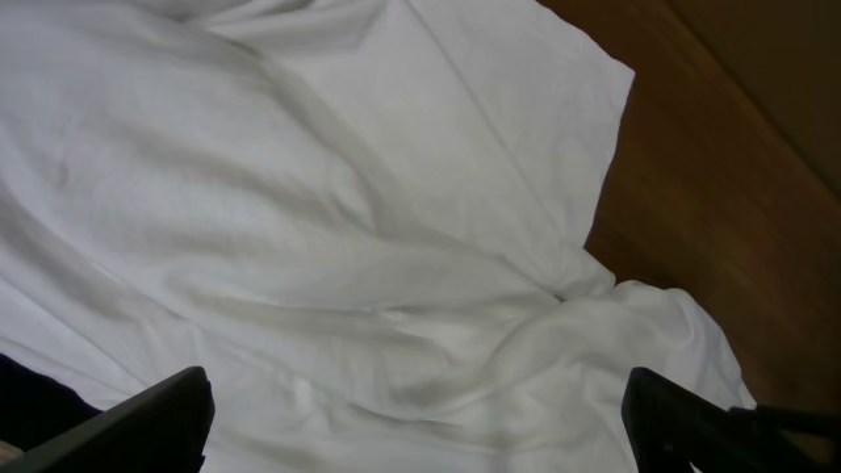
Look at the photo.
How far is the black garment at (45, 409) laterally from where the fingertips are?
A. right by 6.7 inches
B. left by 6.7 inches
B.
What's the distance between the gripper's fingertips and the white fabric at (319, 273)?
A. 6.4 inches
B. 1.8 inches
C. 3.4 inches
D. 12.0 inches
A.
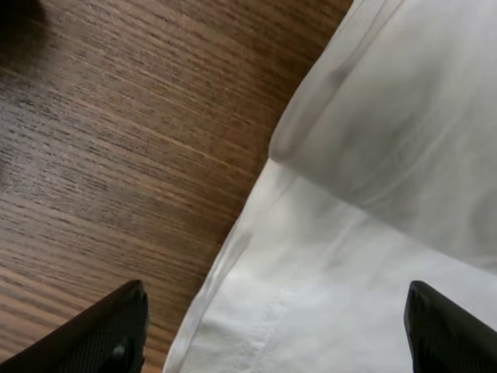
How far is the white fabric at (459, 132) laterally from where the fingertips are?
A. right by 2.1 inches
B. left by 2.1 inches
A.
